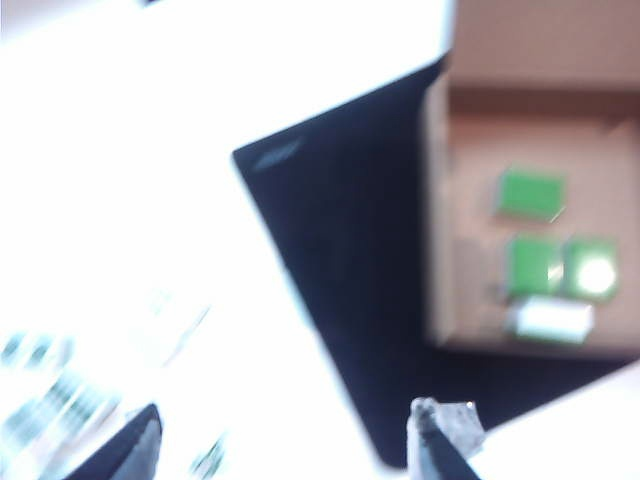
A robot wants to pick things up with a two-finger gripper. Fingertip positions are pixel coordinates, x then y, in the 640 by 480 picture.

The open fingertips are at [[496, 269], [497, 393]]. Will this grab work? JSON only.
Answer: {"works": false, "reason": "finger_hits_object"}

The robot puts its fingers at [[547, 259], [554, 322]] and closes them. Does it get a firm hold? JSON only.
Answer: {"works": false, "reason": "too_narrow"}

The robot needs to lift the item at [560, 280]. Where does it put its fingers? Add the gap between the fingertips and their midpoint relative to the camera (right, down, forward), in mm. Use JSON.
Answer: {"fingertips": [[540, 230], [561, 353]], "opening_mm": 90, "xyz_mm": [161, 36, 332]}

